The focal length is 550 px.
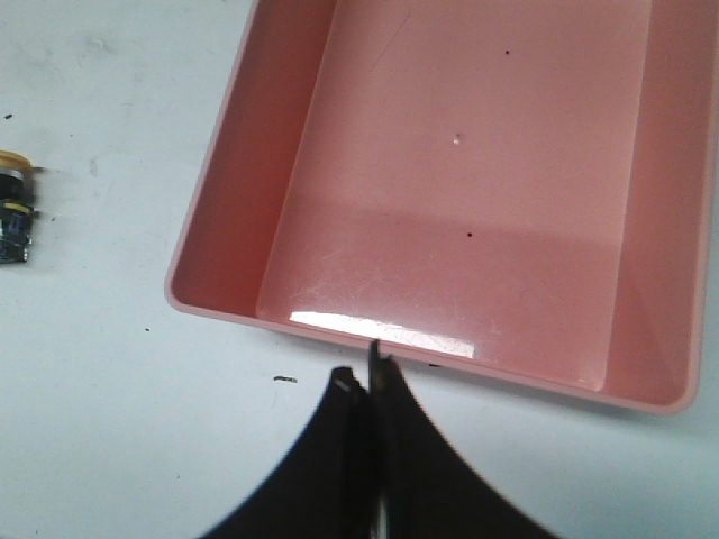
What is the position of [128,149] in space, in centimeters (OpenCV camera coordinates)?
(-17.0, -8.0, 41.7)

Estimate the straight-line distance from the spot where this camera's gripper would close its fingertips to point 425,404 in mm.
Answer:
228

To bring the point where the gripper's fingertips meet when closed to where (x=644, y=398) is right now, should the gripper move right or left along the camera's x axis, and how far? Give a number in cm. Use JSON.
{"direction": "right", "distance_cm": 13.0}

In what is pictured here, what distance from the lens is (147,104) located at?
1.395ft

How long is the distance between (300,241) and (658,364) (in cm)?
22.0

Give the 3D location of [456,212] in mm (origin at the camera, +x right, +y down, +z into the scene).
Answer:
(66, -29, 361)

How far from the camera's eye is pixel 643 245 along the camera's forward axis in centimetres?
30.3

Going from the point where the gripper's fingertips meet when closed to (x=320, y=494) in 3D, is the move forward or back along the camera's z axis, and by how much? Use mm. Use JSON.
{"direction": "back", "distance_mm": 46}

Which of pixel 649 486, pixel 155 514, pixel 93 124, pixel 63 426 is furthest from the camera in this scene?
pixel 93 124

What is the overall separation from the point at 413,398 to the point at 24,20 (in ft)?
1.70

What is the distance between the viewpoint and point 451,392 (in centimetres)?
33.3

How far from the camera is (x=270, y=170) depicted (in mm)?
352

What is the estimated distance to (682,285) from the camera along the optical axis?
24.5 cm

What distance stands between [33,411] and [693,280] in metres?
0.39

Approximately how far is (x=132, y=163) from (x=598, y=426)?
14.14 inches

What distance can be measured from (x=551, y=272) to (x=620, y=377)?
0.07 meters

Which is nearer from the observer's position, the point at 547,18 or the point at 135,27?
the point at 547,18

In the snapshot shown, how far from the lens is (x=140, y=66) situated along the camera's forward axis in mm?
436

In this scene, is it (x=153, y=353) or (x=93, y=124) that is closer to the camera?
(x=153, y=353)

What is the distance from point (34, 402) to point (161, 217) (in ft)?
0.49

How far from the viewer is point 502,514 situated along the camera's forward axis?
2.55 inches

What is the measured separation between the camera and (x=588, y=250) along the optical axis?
0.34m

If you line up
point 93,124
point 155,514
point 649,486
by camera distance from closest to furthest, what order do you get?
point 649,486, point 155,514, point 93,124

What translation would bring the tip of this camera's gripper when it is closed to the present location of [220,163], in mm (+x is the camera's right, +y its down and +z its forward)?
(-74, -81, 174)

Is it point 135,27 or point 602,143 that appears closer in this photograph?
point 602,143

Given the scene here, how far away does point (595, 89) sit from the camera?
370 millimetres

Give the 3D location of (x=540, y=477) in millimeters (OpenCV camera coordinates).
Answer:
(104, 124, 313)
